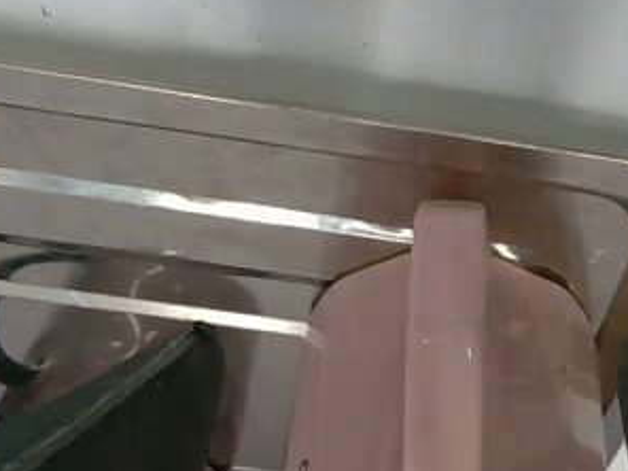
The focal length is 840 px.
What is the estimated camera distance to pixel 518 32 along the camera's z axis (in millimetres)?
165

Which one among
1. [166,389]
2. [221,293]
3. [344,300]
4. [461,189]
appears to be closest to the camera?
[166,389]

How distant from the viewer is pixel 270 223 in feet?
0.699

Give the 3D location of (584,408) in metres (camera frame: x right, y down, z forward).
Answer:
(0.065, 0.042, 0.192)

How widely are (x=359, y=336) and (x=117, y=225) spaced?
70mm

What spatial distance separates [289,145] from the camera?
0.624 ft

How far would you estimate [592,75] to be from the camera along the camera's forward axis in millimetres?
169

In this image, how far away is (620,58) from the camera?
0.542 ft

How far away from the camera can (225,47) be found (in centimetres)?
18.0

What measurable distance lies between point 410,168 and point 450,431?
62 mm

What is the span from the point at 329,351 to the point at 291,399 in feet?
0.229

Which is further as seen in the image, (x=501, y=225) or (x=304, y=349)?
(x=304, y=349)

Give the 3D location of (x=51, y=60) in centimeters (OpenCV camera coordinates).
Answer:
(-5.5, -3.7, 18.9)

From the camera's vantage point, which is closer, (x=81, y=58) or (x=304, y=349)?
(x=81, y=58)

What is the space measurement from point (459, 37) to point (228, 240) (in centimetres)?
8.3

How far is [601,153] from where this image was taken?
0.576 ft

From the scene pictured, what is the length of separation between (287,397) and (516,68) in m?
0.139

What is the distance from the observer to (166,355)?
0.435 ft

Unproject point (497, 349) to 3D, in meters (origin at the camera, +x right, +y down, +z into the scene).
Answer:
(0.042, 0.026, 0.185)

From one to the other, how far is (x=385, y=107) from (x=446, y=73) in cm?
1.6

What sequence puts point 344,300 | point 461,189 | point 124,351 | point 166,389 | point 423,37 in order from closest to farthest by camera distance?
point 166,389 < point 423,37 < point 461,189 < point 344,300 < point 124,351

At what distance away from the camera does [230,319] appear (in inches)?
9.59

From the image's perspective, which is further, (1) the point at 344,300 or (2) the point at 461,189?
(1) the point at 344,300
